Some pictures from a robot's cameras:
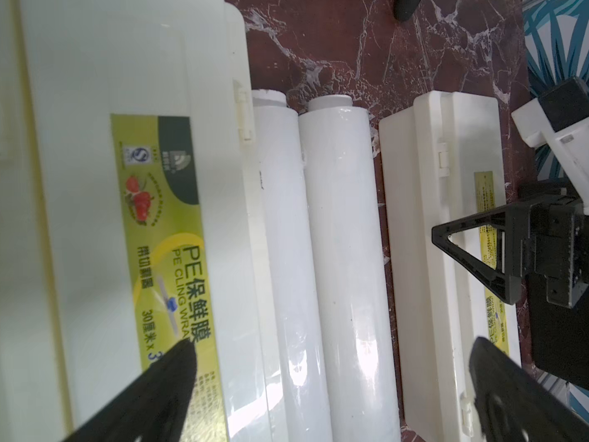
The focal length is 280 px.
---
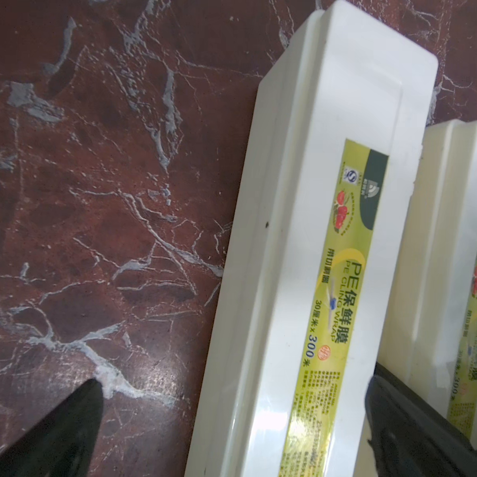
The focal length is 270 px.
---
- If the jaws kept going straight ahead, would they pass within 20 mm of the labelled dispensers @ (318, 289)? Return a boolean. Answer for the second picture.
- False
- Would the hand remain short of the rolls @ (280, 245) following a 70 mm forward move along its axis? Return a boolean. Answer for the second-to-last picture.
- True
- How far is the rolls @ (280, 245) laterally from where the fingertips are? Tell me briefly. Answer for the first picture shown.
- Should be 36 mm to the left.
